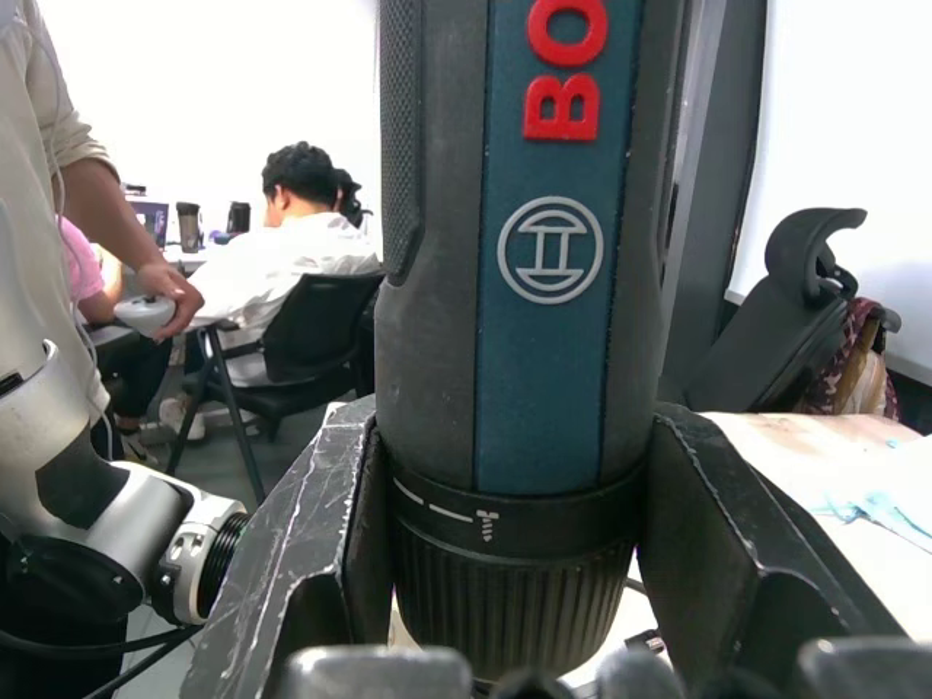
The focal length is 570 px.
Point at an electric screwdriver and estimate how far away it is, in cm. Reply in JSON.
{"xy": [529, 109], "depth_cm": 5.8}
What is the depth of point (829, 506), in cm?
57.0
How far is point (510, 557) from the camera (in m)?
0.073
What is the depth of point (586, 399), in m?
0.068
